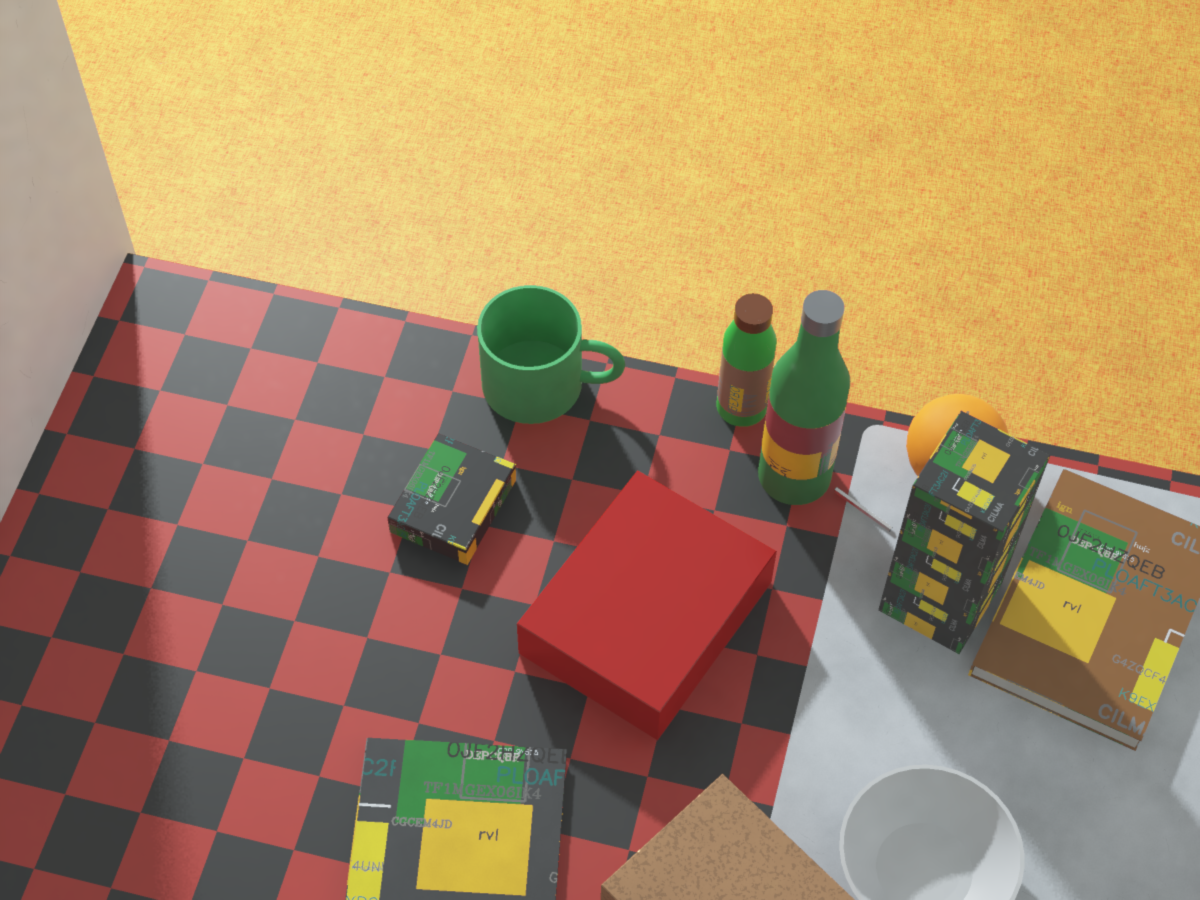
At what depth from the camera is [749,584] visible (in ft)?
4.960

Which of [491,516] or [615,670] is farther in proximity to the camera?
[491,516]

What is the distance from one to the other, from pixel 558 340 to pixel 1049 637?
1.552 ft

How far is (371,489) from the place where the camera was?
1.614 m

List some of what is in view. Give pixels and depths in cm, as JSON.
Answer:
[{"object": "book", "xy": [1095, 610], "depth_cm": 153.8}]

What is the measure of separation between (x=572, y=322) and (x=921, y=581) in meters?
0.363

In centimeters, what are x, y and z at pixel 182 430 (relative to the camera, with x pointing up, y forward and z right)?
(1.6, 164.3, -34.6)

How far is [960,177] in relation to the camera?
268.2 centimetres

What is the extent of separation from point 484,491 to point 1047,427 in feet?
3.605

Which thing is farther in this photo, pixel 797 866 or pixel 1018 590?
pixel 1018 590

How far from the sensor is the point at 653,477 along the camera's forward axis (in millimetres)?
1622

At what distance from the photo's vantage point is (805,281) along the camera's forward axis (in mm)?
2587

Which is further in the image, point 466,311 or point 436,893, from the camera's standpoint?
point 466,311

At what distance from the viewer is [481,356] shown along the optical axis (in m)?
1.612

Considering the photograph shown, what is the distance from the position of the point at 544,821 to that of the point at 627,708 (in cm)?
10.5

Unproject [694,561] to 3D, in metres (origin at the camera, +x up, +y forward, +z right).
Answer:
(-0.086, 1.522, 0.072)

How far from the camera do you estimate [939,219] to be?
264.3 cm

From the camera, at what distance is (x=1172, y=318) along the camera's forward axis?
255.9cm
